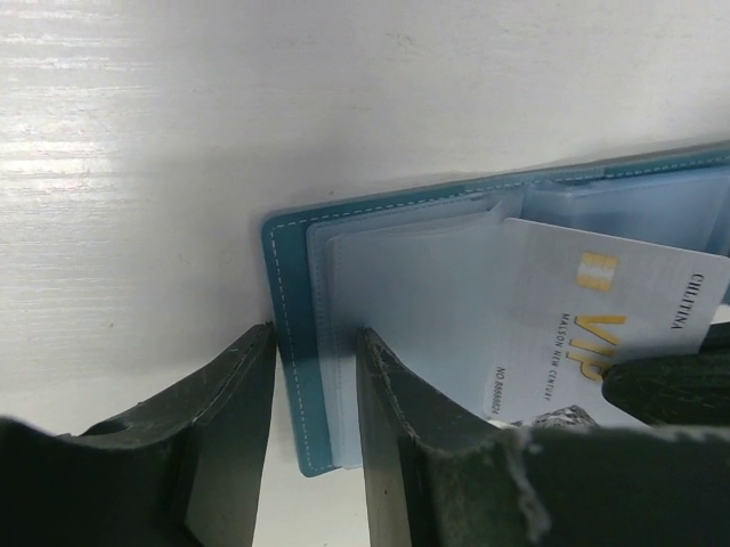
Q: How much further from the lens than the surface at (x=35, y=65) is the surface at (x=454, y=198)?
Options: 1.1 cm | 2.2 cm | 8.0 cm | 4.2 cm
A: 4.2 cm
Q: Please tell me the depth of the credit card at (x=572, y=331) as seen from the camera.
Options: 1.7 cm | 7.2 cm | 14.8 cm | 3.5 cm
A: 14.8 cm
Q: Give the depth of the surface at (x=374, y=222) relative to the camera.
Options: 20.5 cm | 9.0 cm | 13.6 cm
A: 13.6 cm
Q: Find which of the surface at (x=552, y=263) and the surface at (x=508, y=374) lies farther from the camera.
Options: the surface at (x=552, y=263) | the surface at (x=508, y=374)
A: the surface at (x=508, y=374)
